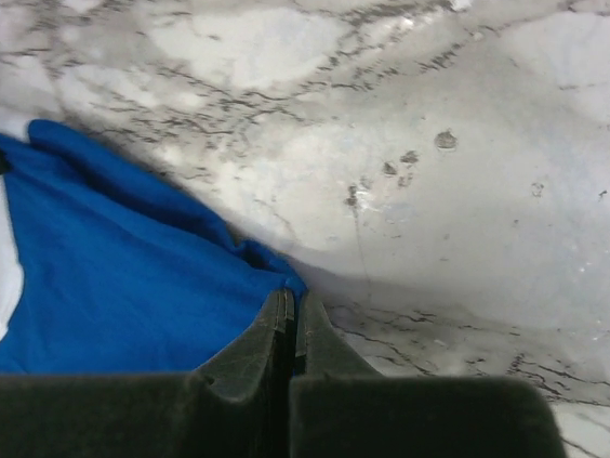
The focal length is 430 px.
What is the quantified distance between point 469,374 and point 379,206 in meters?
0.07

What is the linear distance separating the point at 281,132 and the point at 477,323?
0.301ft

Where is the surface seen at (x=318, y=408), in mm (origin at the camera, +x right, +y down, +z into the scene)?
(1, 13, 31)

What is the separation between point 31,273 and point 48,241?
0.03 m

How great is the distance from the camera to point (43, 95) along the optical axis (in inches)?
7.85

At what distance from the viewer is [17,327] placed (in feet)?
0.85

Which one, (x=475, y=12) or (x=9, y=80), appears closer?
(x=475, y=12)

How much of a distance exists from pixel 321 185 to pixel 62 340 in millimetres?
192

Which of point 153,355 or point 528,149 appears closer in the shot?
point 528,149

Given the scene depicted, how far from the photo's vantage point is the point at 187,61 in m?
0.16

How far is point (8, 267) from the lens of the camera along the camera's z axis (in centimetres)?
24.1

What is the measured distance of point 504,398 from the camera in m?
0.03

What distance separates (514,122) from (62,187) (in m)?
0.18

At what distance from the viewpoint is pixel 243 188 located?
16.3 centimetres

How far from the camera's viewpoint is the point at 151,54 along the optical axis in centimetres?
16.3

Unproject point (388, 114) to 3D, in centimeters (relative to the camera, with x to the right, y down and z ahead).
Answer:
(2.5, -3.5, 12.9)

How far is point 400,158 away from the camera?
0.13 meters

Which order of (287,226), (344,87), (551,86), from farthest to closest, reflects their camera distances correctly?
(287,226) → (344,87) → (551,86)

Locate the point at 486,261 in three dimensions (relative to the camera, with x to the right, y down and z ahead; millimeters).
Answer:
(56, 10, 129)

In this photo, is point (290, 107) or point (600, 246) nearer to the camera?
point (600, 246)

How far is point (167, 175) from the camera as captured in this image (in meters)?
0.18

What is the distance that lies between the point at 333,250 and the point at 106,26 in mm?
125

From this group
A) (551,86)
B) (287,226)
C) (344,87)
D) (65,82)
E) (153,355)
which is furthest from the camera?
(153,355)
